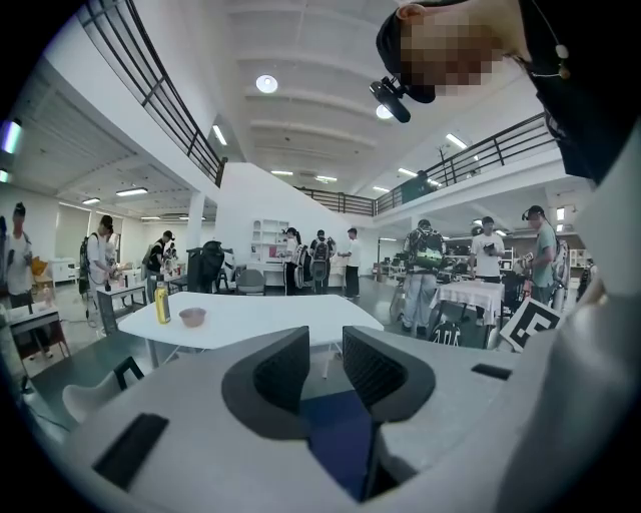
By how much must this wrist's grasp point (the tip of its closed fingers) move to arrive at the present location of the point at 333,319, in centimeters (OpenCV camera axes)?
(4.0, 26.3, 57.2)

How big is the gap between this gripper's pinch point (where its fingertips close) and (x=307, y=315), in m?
0.665

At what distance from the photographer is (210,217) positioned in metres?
3.890

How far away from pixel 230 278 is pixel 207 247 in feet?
5.941

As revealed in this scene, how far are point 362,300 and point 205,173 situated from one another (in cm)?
478.6

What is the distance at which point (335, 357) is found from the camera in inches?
31.64

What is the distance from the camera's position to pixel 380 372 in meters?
0.065

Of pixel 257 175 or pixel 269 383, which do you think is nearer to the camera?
pixel 269 383

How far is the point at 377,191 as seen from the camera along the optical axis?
18.865ft

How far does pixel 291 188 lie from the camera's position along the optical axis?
381.9 centimetres

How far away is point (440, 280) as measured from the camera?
3218mm

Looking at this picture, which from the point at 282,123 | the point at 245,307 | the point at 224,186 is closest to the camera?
the point at 245,307

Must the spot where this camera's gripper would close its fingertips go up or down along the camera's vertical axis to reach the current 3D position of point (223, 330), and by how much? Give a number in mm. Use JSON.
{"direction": "down", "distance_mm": 245}

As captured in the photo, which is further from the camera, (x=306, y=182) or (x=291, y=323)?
(x=306, y=182)

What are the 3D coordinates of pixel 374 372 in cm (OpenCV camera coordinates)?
(2.8, 6.6, 6.8)

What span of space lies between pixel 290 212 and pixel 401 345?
3950 millimetres

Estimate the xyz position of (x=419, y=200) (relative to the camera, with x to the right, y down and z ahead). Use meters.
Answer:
(2.669, -1.443, 3.656)

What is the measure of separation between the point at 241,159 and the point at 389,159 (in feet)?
17.271

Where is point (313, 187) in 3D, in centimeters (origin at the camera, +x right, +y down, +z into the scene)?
(-33.8, -248.3, 548.9)

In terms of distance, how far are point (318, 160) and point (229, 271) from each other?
5.071 m

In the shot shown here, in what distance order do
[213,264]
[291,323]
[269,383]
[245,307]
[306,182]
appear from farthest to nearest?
[306,182], [213,264], [245,307], [291,323], [269,383]

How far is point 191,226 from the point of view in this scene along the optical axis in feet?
8.524

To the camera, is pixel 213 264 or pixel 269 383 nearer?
pixel 269 383

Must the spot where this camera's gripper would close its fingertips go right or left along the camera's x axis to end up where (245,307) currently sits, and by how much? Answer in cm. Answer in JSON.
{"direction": "left", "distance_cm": 42.5}

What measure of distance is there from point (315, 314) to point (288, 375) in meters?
0.704

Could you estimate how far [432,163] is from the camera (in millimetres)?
3606

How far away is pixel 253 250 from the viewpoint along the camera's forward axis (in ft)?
11.365
